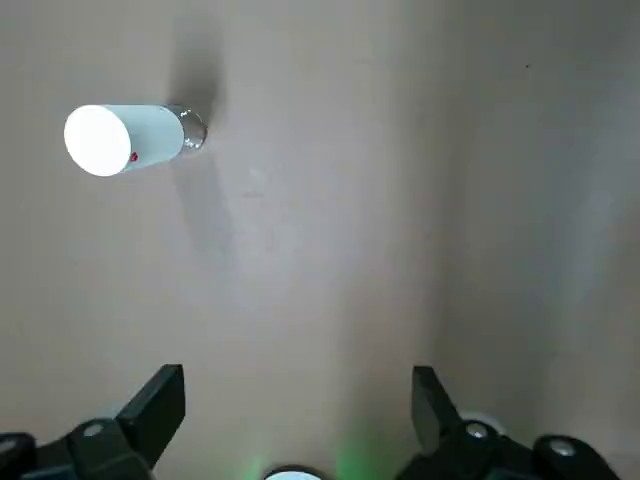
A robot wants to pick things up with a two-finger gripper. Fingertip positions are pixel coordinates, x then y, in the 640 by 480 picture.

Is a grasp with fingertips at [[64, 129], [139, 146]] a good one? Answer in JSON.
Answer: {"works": false, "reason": "finger_hits_object"}

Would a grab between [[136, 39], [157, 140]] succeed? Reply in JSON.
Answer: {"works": false, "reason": "slips"}

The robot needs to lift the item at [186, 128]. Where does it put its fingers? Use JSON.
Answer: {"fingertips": [[106, 94], [128, 181]]}

